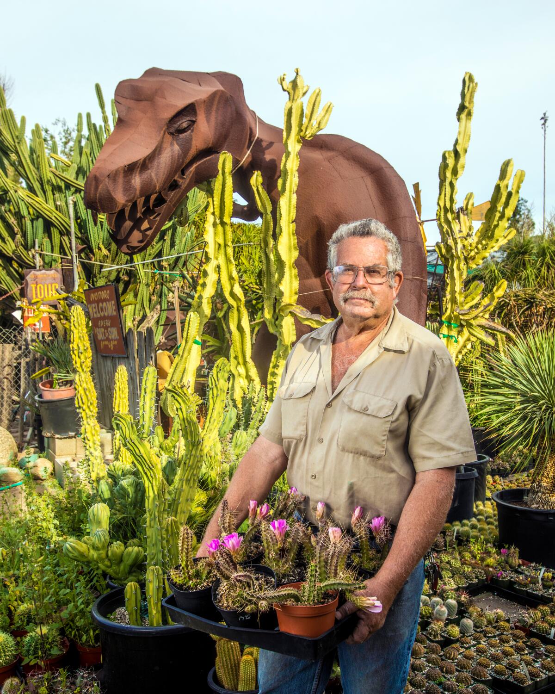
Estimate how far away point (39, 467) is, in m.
6.570
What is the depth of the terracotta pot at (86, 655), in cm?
276.6
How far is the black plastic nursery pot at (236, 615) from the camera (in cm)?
146.7
